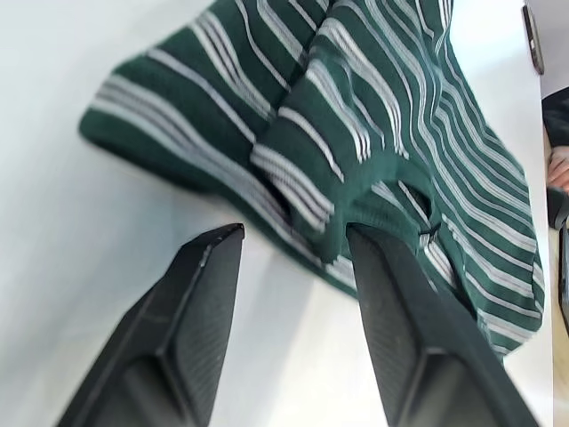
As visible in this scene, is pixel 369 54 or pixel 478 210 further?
pixel 478 210

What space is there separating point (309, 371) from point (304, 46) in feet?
0.47

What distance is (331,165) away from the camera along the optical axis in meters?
0.10

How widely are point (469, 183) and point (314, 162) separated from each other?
201mm

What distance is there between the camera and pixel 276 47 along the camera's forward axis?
11.2 cm

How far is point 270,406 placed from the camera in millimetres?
102

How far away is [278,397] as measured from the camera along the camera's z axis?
0.10 metres

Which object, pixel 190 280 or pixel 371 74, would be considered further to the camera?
pixel 371 74

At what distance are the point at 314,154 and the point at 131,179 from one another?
0.195 ft

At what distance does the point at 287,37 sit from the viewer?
11.5 centimetres

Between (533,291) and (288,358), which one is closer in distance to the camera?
(288,358)

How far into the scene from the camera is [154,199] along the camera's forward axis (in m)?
0.09

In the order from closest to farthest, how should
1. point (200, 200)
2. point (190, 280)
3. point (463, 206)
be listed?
point (190, 280) → point (200, 200) → point (463, 206)

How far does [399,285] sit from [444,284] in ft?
0.48

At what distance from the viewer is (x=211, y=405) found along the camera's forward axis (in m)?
0.07

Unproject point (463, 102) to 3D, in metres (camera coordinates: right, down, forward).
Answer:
(0.153, -0.107, 0.231)

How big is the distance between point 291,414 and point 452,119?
0.24m

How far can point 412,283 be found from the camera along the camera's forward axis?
0.06 m

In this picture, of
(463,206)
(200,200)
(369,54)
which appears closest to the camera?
(200,200)

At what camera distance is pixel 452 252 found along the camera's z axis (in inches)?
7.74

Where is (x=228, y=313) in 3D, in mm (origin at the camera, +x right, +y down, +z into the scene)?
(-17, 27, 84)

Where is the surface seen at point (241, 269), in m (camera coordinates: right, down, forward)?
(-0.016, 0.016, 0.099)
